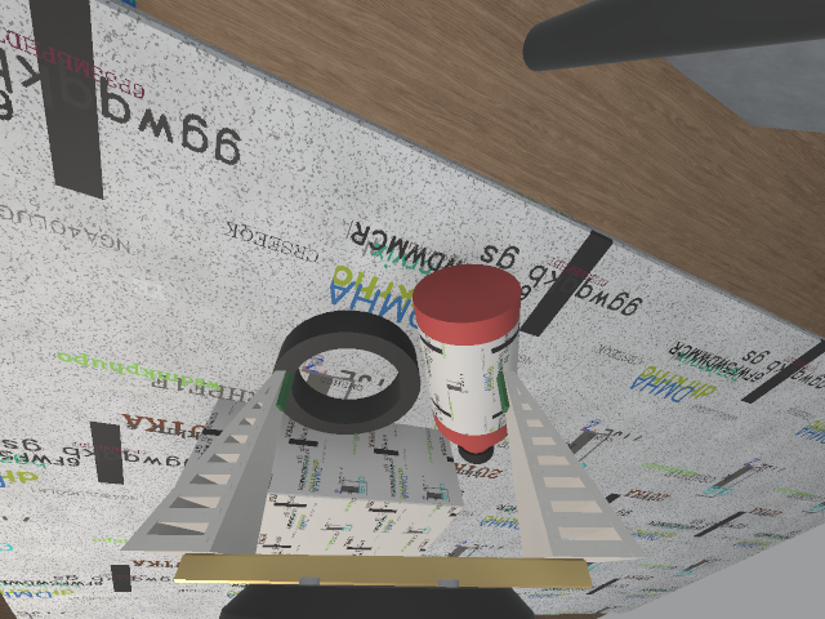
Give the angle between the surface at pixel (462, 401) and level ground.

24°

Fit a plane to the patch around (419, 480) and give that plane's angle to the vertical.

0°

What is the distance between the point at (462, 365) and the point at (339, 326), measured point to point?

7.9 centimeters

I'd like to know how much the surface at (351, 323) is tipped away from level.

90°

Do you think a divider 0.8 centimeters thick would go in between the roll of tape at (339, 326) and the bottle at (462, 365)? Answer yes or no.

no

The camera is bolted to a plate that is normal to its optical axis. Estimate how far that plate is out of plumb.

55°

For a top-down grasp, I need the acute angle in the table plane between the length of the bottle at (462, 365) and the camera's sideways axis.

81°

